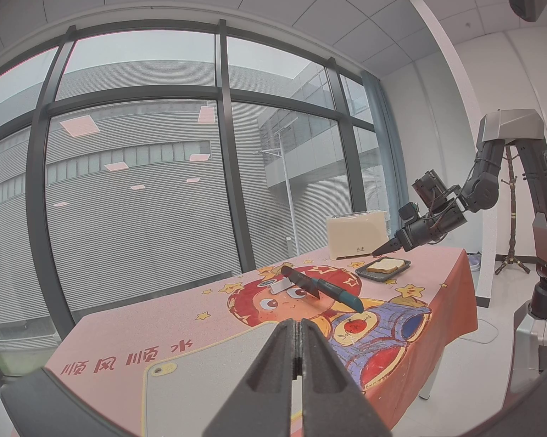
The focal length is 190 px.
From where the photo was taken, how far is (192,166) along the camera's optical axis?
1.307 metres

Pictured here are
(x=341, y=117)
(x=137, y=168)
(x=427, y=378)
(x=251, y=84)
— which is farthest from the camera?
(x=341, y=117)

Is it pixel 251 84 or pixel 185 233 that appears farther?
pixel 251 84

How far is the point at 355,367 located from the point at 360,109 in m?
2.879

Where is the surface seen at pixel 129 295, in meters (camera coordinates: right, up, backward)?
(-0.999, -0.512, -1.038)

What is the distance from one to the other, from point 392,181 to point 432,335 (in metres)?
2.327

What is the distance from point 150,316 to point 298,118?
191.4 cm

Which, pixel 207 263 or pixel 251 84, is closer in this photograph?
pixel 207 263

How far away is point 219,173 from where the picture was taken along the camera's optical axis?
4.612 feet

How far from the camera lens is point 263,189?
1.513 m

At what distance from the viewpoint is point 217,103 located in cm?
137.2

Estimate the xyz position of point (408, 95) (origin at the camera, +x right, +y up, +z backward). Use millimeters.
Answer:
(1849, 1785, -1946)

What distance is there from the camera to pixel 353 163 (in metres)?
1.992

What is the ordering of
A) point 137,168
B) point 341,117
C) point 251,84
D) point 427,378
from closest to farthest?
1. point 427,378
2. point 137,168
3. point 251,84
4. point 341,117

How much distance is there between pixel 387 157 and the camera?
6.863 ft

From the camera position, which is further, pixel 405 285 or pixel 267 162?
pixel 267 162

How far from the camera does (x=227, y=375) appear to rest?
0.217 metres

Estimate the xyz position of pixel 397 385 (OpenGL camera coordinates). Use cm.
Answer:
(17.9, -24.7, -17.3)

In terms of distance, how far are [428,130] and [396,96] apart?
72.3 centimetres

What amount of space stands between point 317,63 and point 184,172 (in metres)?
2.147

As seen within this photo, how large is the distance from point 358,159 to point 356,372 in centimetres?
216.7

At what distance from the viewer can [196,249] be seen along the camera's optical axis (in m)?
1.293

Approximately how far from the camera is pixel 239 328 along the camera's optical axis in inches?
13.62
